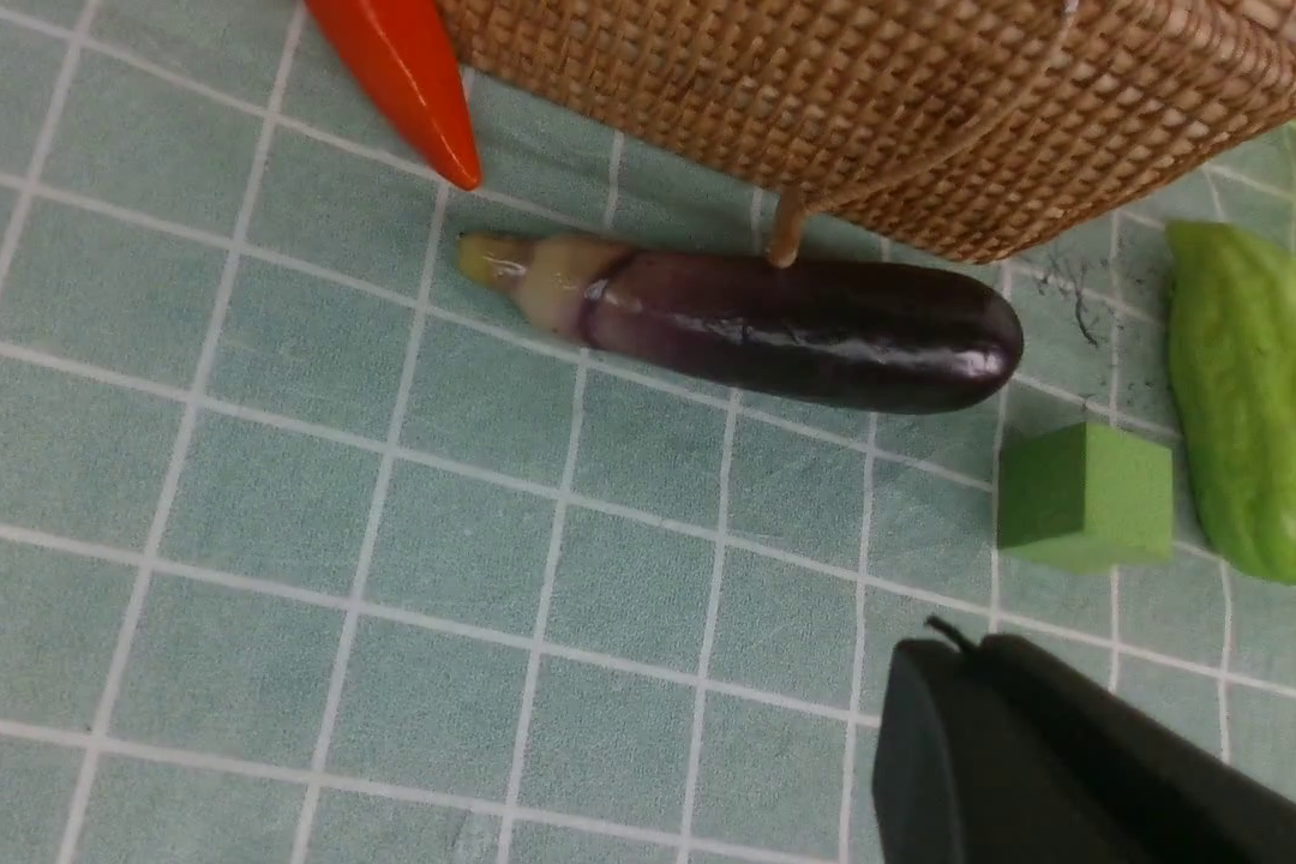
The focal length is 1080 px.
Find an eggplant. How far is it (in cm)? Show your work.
Location: (849, 334)
Edge pixels: (515, 303), (1021, 350)
Apparent span = sqrt((1021 - 515)^2 + (350 - 303)^2) = 508 px
Physical span ≈ 13.8 cm
Distance = focal length * physical span / apparent span = 1080 * 13.8 / 508 = 29.3 cm
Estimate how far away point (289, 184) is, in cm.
29.4
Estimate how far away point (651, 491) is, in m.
0.312
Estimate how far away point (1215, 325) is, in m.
0.369
